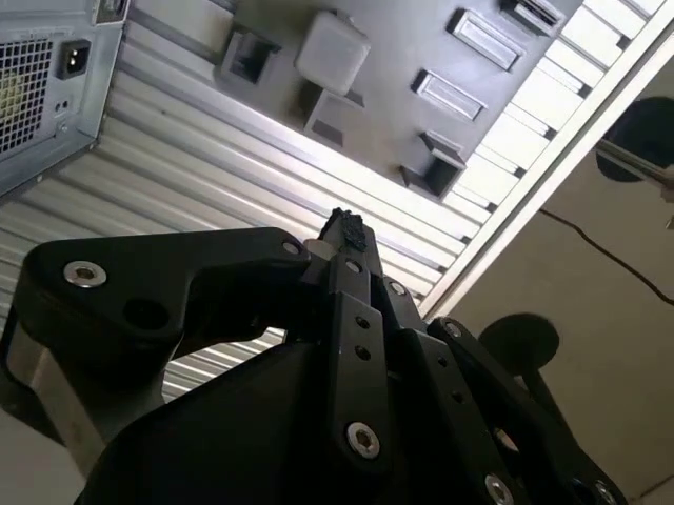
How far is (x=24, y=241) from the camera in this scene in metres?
0.399

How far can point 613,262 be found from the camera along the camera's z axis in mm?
1396

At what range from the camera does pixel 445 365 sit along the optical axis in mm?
91

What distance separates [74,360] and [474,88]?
33.2 centimetres

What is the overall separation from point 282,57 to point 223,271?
272 mm

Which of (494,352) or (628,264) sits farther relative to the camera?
(494,352)

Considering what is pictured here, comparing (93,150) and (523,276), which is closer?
(93,150)

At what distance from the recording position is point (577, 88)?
33.3 centimetres

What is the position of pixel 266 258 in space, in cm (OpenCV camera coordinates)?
(-1.6, 0.2, 9.8)

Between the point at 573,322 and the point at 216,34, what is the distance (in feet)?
5.352

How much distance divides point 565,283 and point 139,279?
1606 mm

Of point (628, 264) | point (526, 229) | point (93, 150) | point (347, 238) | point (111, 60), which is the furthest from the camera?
point (628, 264)

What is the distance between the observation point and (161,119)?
34.3cm

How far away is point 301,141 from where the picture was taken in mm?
355

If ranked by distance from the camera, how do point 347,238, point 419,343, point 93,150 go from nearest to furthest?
point 419,343 → point 347,238 → point 93,150

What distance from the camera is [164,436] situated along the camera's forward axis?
0.056 metres

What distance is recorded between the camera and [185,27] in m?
0.308

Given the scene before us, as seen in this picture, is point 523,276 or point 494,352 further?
point 494,352

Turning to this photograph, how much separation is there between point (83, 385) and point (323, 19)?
0.174 metres

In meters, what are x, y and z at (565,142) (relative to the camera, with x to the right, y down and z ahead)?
(0.199, -0.095, 0.358)

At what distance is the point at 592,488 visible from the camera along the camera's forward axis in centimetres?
7.7

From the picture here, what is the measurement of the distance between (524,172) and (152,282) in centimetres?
36.9

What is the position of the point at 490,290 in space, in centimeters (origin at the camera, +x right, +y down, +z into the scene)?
(53.7, 13.6, 144.5)
